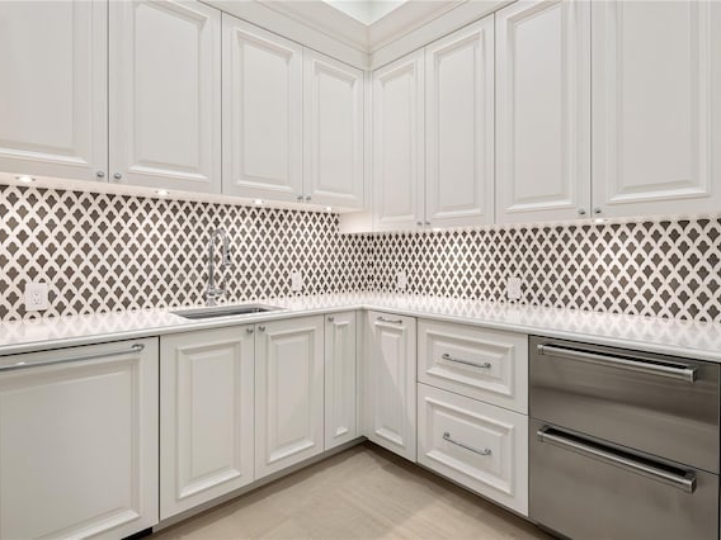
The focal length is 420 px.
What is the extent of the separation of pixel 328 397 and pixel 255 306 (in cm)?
68

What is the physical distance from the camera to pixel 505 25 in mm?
2072

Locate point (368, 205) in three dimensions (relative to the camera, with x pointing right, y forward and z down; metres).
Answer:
(0.06, 2.84, -0.44)

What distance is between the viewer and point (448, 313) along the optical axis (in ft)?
6.87

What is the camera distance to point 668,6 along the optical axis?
1.57 metres

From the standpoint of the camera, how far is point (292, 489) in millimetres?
2163

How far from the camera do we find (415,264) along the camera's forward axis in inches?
118

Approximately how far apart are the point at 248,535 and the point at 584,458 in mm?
1416

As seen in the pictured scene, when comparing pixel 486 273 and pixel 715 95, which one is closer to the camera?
pixel 715 95

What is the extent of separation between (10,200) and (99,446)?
44.4 inches

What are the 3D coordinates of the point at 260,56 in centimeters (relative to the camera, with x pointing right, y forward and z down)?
(-54, 229, -116)

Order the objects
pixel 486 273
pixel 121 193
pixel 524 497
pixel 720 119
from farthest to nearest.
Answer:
1. pixel 486 273
2. pixel 121 193
3. pixel 524 497
4. pixel 720 119

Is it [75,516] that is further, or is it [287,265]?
[287,265]

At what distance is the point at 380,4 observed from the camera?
2923mm

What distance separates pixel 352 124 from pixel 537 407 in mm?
1994

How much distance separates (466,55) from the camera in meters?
2.25

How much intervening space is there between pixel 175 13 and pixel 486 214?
1.79 meters

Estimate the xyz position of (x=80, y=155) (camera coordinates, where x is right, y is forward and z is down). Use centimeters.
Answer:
(-114, 175, -47)

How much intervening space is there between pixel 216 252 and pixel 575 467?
210 cm

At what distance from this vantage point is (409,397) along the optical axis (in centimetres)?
226

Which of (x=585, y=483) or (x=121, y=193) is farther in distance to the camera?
(x=121, y=193)

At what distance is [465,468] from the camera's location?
1995 mm

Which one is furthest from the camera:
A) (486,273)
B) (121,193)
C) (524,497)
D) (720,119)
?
(486,273)
